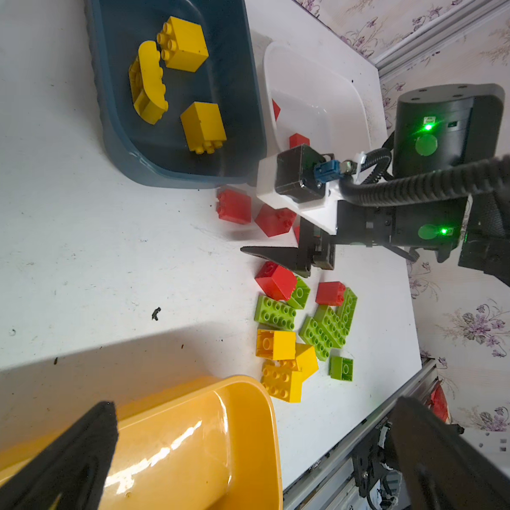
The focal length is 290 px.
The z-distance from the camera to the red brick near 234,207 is 34.6 cm.
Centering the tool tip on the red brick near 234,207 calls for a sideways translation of 2.9 cm left.
